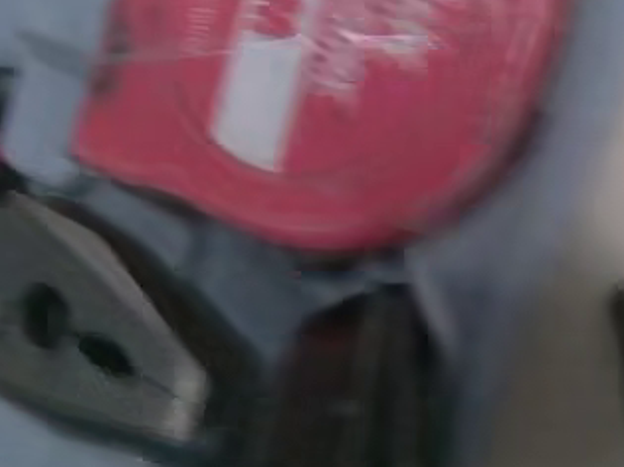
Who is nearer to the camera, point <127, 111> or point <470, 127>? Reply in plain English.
Point <470, 127>, I think.

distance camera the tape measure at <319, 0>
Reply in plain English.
It's roughly 9.4 cm from the lens.

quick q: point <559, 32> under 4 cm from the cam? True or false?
False.

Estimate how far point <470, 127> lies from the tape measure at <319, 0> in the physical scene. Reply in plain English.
2.4 cm

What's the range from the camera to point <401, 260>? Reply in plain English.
Somewhere near 9.6 cm.

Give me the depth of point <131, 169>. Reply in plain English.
Depth: 10.9 cm.

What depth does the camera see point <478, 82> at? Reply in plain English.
Roughly 8.6 cm from the viewpoint.

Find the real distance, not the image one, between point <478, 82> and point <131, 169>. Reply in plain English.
4.9 cm

